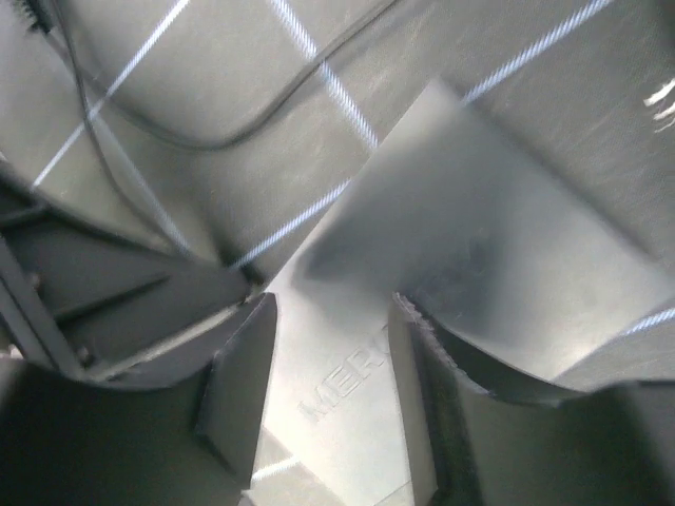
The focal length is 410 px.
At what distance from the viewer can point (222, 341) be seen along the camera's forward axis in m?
0.09

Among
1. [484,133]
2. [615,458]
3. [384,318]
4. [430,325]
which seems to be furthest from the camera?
[384,318]

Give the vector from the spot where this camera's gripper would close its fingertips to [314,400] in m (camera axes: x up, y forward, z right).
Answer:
(-0.046, 0.028, -0.008)

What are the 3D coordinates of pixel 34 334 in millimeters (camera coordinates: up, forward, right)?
(-23, 117, -87)

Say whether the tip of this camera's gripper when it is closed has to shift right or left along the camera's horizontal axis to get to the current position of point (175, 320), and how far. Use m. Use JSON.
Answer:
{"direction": "left", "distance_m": 0.058}

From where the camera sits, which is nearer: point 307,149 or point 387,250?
point 387,250

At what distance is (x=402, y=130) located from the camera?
13.7 centimetres

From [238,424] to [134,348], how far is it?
0.214 ft

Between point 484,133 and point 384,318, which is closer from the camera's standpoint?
point 484,133

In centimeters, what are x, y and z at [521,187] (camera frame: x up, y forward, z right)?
(2.1, 13.1, 5.8)

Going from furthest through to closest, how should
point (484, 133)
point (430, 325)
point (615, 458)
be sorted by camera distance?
point (484, 133)
point (430, 325)
point (615, 458)

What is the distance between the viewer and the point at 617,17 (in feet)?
0.42

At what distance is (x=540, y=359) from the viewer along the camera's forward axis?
0.469 feet

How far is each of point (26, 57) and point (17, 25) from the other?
0.01m

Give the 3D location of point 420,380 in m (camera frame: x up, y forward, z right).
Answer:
(-0.029, 0.094, 0.019)

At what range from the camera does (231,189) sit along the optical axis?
0.627 feet

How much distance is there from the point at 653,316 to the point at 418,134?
108 millimetres

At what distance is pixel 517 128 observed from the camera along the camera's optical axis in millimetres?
146

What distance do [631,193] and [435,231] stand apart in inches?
2.70

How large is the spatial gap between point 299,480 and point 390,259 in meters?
0.15

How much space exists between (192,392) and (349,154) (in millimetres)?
123

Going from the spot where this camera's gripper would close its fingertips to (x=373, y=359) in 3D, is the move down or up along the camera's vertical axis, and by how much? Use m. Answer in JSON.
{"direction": "down", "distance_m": 0.024}

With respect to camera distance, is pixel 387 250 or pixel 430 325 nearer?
pixel 430 325

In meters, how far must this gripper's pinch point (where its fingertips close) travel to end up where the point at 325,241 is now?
0.02

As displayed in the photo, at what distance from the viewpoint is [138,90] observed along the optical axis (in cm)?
19.2

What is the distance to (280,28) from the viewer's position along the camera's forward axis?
0.536 ft

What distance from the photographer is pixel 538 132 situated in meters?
0.14
